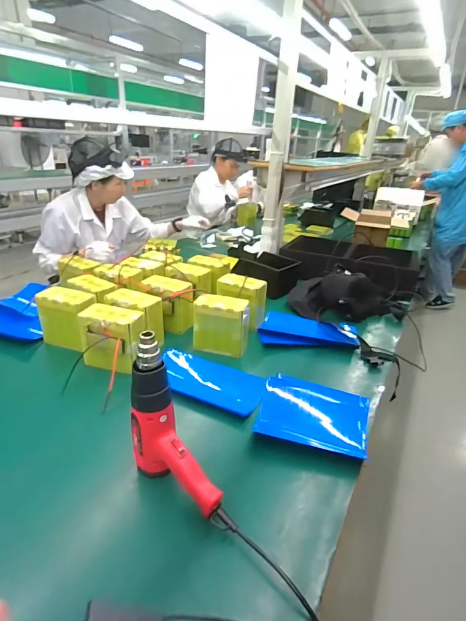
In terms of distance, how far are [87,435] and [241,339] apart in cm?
43.3

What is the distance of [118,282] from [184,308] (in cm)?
22.9

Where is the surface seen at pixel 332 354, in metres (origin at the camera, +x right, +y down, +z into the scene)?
(0.285, 0.128, 1.029)

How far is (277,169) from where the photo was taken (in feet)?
4.655

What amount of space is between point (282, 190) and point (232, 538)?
50.67 inches

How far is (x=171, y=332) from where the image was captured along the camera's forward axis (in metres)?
1.062

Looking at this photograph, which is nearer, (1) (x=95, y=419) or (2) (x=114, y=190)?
(1) (x=95, y=419)

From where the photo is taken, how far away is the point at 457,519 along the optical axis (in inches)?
60.14

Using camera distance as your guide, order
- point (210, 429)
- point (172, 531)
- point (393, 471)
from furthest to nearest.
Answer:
point (393, 471) → point (210, 429) → point (172, 531)

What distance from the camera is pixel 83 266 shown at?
117.1 cm

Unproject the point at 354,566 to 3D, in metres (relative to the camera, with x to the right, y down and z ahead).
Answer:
(0.533, 1.125, 1.543)

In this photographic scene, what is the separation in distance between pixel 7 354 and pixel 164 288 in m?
0.447

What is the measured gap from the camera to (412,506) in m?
1.605

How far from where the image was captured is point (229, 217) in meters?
2.459

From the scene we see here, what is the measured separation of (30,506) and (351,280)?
100.1cm

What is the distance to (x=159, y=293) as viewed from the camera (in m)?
1.062

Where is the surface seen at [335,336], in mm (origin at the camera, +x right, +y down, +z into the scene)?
(311, 79, 1084)

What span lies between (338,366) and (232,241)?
115.4 cm

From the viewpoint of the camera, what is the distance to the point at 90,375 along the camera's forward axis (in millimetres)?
885

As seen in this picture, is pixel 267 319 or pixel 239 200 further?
pixel 239 200

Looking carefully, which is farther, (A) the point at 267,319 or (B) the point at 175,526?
(A) the point at 267,319

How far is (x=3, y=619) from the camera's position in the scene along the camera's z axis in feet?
1.018

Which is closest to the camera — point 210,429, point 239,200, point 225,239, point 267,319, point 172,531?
point 172,531
